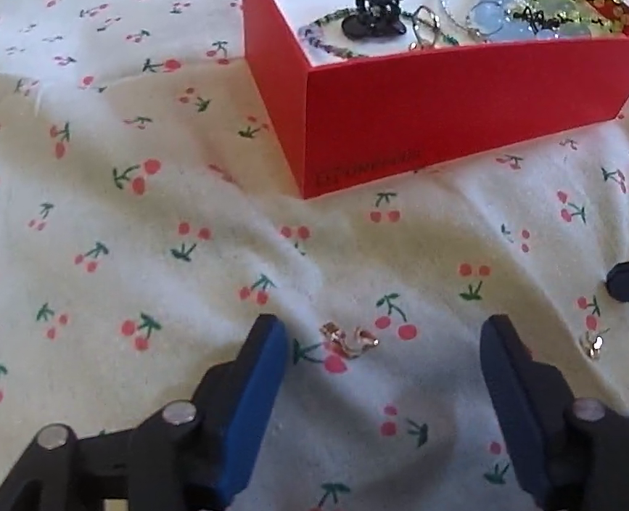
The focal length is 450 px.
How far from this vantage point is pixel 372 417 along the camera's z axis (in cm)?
11.5

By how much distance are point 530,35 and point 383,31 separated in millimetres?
63

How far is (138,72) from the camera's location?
0.181 metres

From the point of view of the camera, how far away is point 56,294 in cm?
12.8

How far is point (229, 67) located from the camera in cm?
18.9

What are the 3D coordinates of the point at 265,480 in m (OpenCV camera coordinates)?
(-0.014, 0.058, 0.105)

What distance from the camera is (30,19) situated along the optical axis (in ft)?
0.666

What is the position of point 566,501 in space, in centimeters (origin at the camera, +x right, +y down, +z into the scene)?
(4.2, 4.6, 6.1)

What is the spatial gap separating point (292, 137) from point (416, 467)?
0.109 metres

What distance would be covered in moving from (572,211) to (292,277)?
0.356ft

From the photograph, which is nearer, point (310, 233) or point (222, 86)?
point (310, 233)

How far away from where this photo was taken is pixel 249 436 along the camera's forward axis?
0.087 m

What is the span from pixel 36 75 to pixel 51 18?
0.268 feet

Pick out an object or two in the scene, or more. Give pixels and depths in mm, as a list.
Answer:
- small gold earring (347, 335): 127 mm

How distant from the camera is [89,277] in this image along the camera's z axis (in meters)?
0.131

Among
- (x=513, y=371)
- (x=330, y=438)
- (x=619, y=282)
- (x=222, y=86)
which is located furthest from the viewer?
(x=222, y=86)

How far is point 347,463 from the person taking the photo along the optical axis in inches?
4.24

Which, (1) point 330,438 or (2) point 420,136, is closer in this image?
(1) point 330,438
